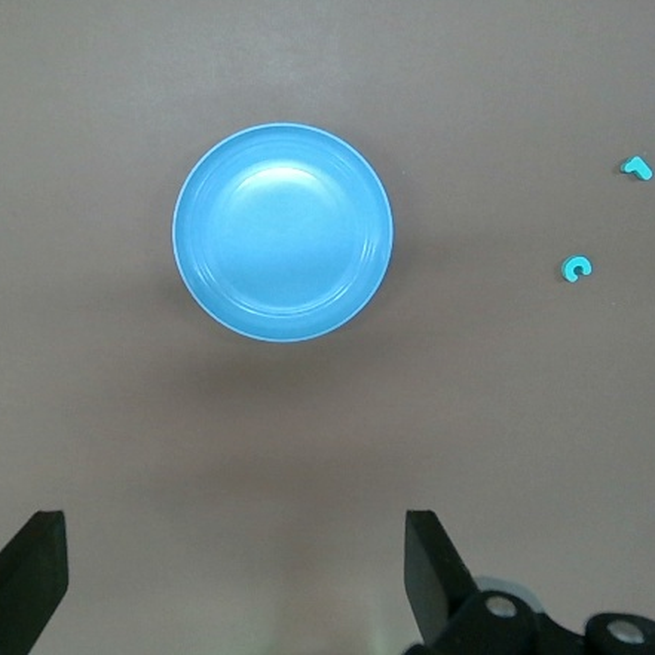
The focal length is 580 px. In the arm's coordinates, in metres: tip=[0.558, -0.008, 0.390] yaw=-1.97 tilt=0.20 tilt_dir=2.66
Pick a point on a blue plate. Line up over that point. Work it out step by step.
Blue plate: pixel (284, 227)
Spot straight below the gripper: (268, 254)
Error right in the picture ~ 0.015 m
Error up in the picture ~ 0.025 m
Picture right, in the arm's axes = (cos(yaw), sin(yaw)) = (cos(-1.97), sin(-1.97)) = (-0.389, -0.921)
Picture up, in the arm's axes = (-sin(yaw), cos(yaw)) = (0.921, -0.389)
Move = error right * picture right + error up * picture up = 0.015 * (-0.389, -0.921) + 0.025 * (0.921, -0.389) = (0.017, -0.024) m
Goal = tip + move = (0.558, -0.008) + (0.017, -0.024) = (0.575, -0.032) m
Distance to move = sqrt(0.017**2 + (-0.024)**2) = 0.029 m
Lined up before the move (within 0.02 m)? 0.029 >= 0.02, so no
